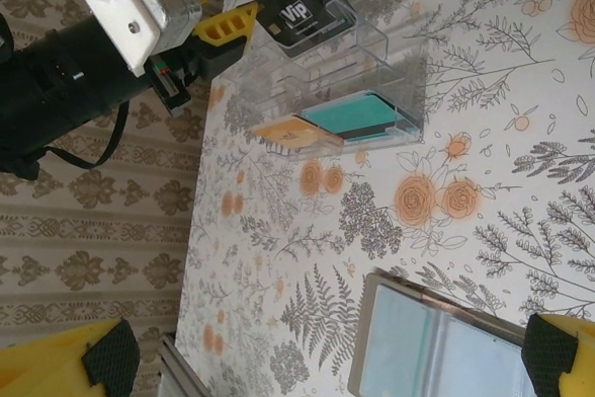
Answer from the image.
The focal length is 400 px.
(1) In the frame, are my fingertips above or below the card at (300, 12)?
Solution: Below.
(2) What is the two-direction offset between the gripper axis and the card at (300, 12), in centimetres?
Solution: Left: 2.0 centimetres, up: 6.4 centimetres.
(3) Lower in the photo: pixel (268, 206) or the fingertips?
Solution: The fingertips.
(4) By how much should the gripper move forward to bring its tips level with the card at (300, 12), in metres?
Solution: Approx. 0.262 metres.
